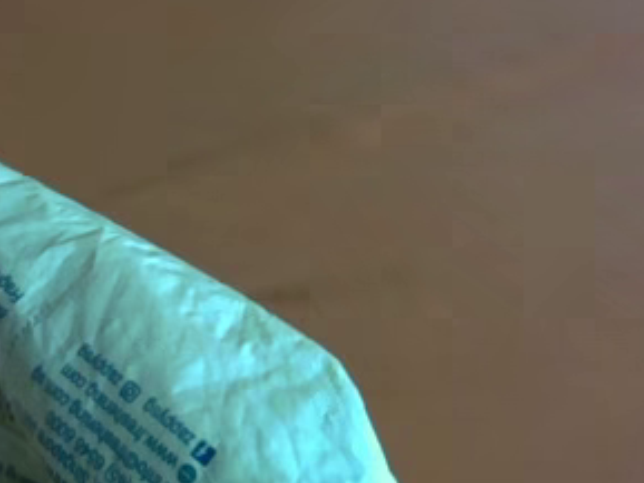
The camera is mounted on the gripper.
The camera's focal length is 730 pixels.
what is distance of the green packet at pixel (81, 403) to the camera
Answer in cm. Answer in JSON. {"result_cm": 7.3}
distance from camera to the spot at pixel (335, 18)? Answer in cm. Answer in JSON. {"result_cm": 18.8}
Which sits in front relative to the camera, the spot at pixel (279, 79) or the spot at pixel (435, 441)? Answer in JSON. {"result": "spot at pixel (279, 79)"}
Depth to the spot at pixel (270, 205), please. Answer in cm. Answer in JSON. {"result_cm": 20.6}
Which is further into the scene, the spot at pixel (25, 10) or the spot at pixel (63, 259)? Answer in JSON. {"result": "spot at pixel (25, 10)"}
